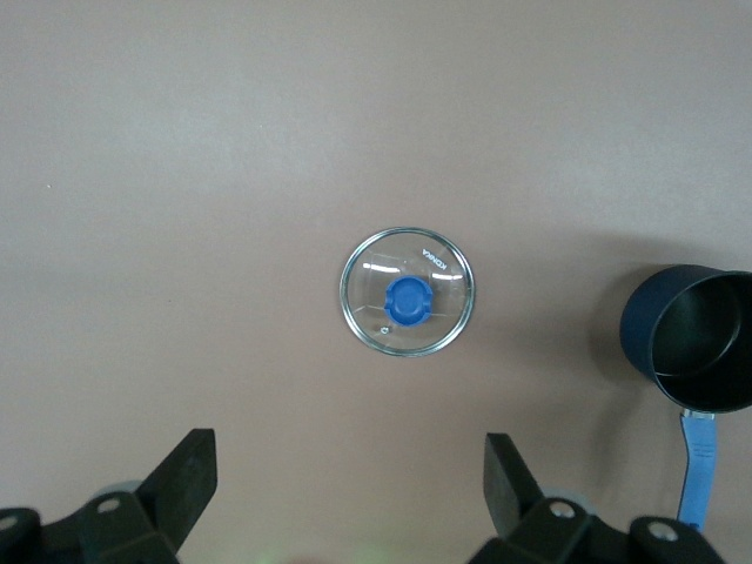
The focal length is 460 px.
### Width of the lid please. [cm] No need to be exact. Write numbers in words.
Seventeen centimetres.

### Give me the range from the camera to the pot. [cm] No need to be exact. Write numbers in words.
Fifty-eight centimetres.

